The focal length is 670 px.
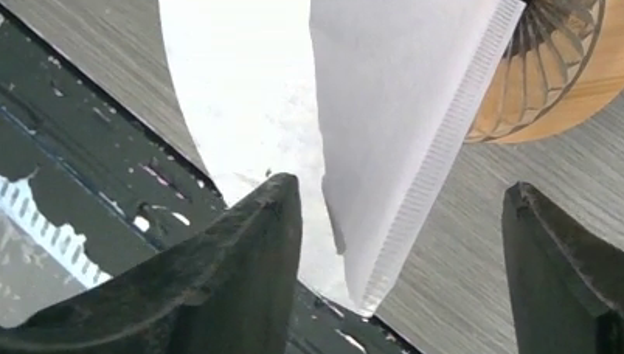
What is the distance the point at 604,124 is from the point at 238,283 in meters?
0.278

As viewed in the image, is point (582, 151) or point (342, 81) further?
point (582, 151)

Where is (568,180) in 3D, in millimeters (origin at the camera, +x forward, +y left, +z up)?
(337, -134, -2)

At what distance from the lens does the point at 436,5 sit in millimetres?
184

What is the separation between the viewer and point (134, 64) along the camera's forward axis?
1.491 feet

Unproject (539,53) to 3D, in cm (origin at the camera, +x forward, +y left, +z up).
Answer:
(23.9, -8.5, 4.6)

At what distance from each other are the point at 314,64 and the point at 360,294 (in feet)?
0.198

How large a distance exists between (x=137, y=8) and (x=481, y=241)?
10.33 inches

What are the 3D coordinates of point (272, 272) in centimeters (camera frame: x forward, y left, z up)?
(11.7, 0.6, -1.6)

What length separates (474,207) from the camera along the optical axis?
365 millimetres

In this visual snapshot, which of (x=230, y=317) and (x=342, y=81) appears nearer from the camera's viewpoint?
(x=230, y=317)

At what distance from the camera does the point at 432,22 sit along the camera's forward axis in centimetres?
18.3

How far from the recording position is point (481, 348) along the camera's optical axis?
1.251 ft

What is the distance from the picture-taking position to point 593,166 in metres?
0.329

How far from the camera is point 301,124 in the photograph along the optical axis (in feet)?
0.563

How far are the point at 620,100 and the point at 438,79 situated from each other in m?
0.176

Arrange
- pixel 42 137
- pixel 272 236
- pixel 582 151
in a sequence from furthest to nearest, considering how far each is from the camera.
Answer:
1. pixel 42 137
2. pixel 582 151
3. pixel 272 236

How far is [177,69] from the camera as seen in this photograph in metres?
0.202

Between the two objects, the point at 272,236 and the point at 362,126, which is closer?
the point at 272,236

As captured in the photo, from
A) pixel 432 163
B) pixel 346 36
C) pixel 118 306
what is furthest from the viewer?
pixel 432 163

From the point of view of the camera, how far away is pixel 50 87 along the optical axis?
0.493 meters

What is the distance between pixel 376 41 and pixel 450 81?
3.1 cm

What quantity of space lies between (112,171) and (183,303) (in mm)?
417
